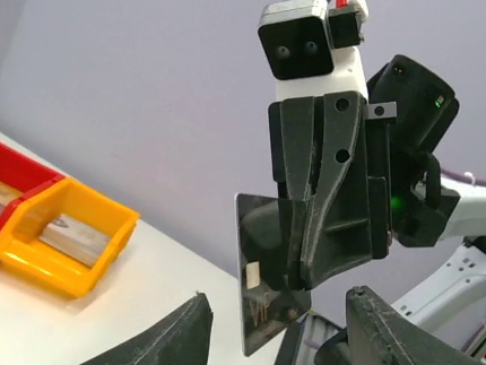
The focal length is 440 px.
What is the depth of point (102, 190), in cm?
87.7
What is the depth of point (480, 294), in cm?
56.2
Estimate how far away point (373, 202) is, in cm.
26.7
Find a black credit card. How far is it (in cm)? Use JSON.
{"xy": [270, 223], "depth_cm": 20.9}
